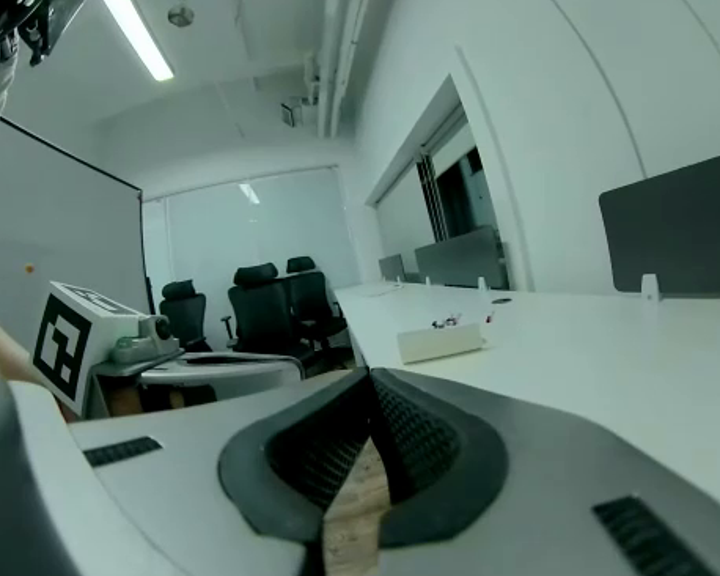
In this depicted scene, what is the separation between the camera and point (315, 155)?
281.3cm

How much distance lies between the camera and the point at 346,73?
169.8cm

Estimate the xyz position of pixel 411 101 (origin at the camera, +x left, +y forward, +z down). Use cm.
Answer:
(-33.0, 123.4, -119.8)

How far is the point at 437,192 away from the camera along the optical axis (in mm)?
1611

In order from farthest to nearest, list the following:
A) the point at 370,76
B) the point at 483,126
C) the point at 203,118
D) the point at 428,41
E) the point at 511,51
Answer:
the point at 203,118
the point at 370,76
the point at 428,41
the point at 483,126
the point at 511,51

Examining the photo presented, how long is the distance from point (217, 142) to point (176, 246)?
1487mm

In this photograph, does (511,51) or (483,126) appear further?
(483,126)

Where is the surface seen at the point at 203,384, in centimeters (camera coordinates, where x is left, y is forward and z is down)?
(9.3, 12.7, 6.0)

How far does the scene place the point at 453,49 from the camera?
71.8 centimetres

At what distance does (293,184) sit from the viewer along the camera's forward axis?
279.4cm

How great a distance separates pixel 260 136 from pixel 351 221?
1.728m

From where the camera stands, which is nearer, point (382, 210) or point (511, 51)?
point (511, 51)

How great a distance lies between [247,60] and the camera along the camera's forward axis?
2034 millimetres

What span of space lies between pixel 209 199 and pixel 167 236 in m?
0.757

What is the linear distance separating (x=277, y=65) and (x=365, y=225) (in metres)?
2.514

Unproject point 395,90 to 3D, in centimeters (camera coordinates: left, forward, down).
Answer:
(-25.9, 139.6, -146.2)

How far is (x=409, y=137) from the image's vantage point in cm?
142.8

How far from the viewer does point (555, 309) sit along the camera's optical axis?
20.34 inches

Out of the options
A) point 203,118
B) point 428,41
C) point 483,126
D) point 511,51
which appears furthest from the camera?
point 203,118

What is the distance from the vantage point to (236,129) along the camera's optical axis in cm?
259.8

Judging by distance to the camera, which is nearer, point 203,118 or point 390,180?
point 390,180

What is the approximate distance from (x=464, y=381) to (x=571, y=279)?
60.4 centimetres

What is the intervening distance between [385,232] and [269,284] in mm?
1521
